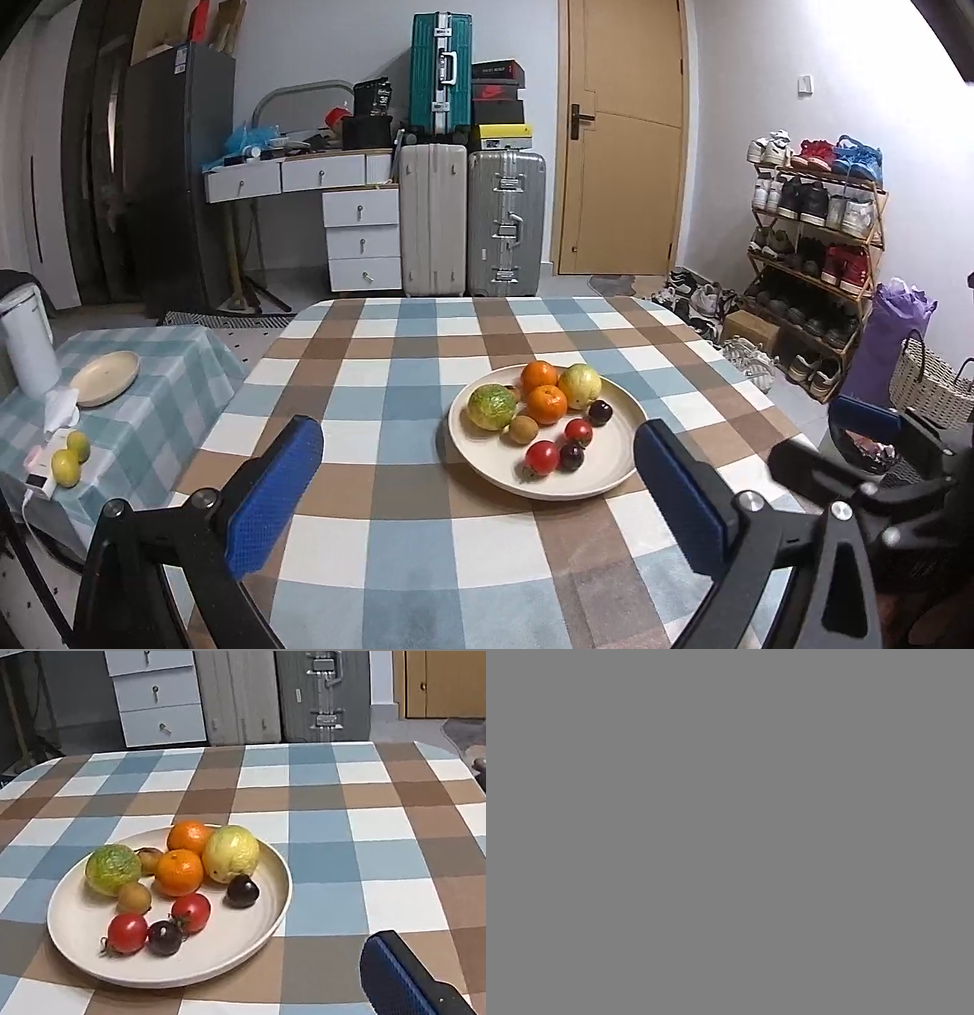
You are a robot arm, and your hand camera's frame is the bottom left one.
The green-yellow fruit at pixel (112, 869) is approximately 54 millimeters in width.
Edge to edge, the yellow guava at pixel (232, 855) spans 53 millimeters.
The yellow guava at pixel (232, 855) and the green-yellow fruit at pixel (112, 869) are 104 millimeters apart.
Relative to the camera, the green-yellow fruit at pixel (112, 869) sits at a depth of 387 millimeters.
